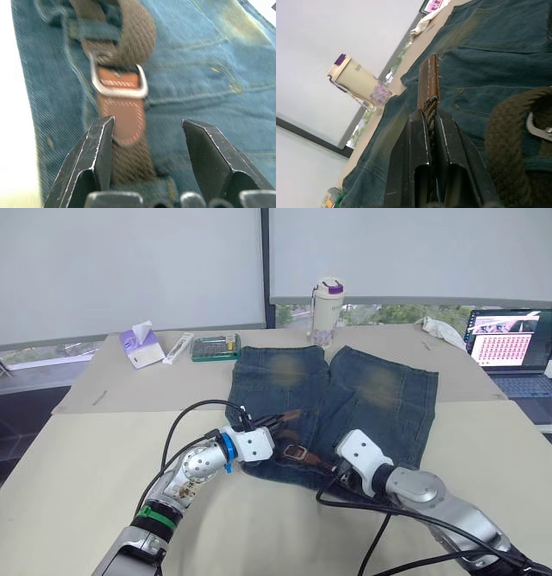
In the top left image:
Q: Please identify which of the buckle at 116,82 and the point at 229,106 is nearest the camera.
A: The buckle at 116,82
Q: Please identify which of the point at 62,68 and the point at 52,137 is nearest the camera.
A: The point at 52,137
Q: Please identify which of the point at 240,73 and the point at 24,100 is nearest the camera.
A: The point at 24,100
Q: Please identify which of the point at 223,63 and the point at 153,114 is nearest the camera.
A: The point at 153,114
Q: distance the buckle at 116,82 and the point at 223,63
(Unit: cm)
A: 14.0 cm
